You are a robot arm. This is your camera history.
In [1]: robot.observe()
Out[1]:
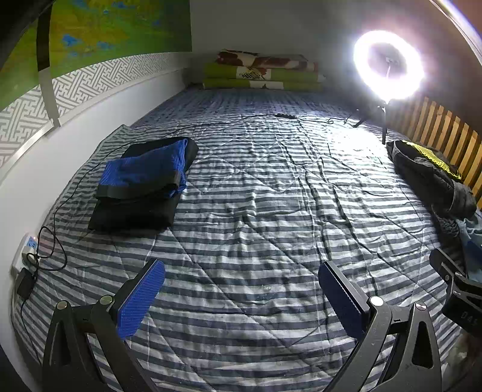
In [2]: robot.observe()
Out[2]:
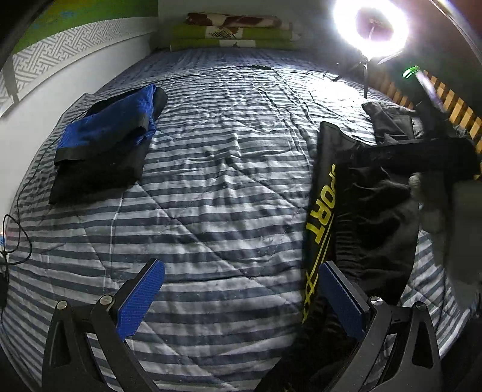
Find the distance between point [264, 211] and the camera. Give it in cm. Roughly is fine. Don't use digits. Twenty-two centimetres
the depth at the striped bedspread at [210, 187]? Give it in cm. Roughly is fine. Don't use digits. Twenty-four centimetres
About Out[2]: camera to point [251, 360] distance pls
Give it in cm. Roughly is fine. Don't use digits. Thirteen centimetres
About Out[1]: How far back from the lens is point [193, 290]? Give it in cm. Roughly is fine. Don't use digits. Twenty-three centimetres
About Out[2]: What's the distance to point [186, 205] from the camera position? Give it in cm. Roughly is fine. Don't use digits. Twenty-two centimetres
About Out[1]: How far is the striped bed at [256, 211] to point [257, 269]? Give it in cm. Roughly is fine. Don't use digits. Eleven centimetres
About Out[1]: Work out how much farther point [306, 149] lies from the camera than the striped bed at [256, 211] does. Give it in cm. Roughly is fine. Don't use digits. Fifteen centimetres
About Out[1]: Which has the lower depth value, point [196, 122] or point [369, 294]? Point [369, 294]
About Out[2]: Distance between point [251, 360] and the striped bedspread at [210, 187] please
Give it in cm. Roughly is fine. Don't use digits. Twenty-one centimetres
